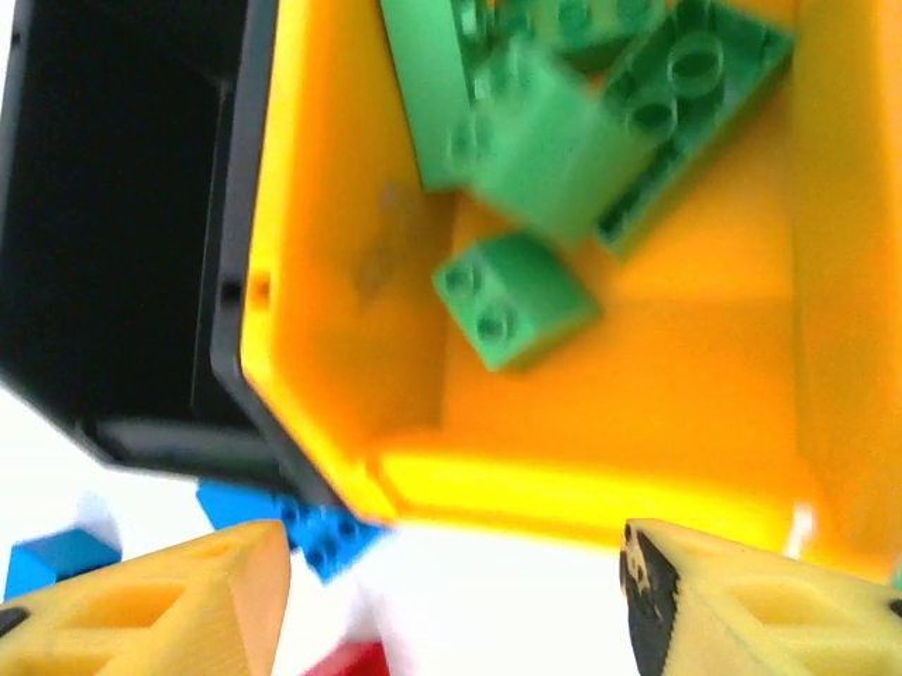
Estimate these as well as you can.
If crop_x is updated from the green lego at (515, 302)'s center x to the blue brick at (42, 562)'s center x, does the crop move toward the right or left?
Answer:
left
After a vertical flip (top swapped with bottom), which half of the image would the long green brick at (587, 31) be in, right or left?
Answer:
right
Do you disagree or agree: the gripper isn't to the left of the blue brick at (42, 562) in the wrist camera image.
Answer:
agree
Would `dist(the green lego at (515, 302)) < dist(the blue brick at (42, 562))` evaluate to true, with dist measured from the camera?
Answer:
yes
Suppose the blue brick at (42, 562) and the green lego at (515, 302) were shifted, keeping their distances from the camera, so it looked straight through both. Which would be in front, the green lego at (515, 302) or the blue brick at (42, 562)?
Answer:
the green lego
